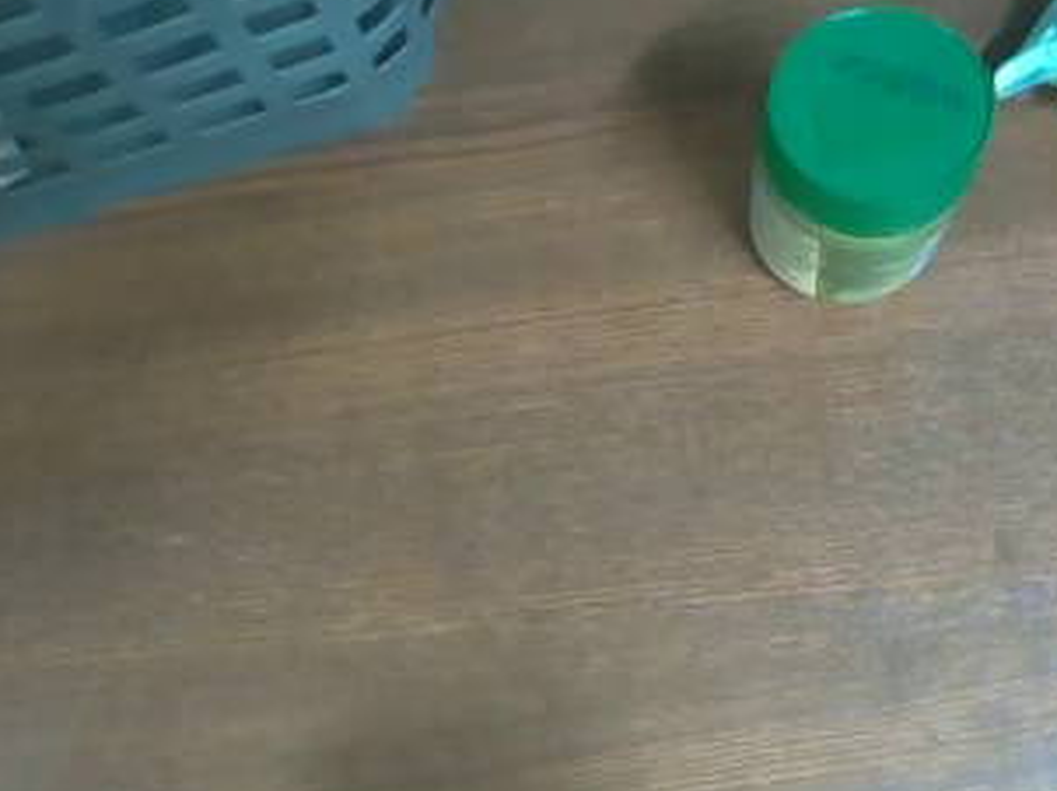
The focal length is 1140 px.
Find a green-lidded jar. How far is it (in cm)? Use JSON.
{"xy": [883, 106], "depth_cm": 33.6}
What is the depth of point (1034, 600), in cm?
37.3
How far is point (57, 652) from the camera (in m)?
0.406
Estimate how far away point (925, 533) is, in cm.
38.3
